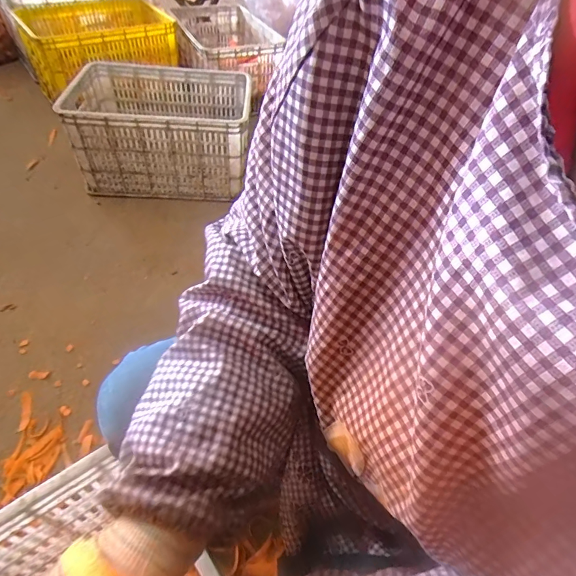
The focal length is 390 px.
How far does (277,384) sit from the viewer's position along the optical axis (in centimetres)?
28.7

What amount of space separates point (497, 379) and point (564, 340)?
3.2 centimetres

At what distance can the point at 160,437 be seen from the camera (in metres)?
0.24

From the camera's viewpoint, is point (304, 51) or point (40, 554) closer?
point (304, 51)

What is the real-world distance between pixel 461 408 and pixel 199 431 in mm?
158

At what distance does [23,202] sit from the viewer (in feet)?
3.61

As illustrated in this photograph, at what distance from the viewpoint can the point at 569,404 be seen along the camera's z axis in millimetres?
117

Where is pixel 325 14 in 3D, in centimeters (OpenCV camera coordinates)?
(1.5, -11.2, 16.1)

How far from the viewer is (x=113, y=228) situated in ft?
3.53

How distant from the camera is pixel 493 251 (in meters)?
0.13

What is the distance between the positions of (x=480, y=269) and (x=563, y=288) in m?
0.02

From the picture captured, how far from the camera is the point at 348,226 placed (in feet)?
0.66

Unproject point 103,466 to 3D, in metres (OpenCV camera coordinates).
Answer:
(-0.229, 0.221, 0.486)

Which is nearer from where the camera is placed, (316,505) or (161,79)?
(316,505)

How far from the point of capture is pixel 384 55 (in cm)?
15.2

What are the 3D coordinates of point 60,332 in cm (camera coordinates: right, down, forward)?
(-51.5, 10.1, 88.7)

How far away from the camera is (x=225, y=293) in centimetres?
30.6

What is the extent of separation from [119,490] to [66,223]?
1.02 meters

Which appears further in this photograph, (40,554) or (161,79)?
(161,79)

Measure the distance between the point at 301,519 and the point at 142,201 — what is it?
103.5 cm

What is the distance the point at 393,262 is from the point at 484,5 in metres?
0.11

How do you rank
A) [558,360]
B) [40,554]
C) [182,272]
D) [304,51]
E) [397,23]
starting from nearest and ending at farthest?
[558,360] → [397,23] → [304,51] → [40,554] → [182,272]

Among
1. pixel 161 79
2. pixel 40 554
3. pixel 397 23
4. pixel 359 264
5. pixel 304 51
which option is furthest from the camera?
pixel 161 79
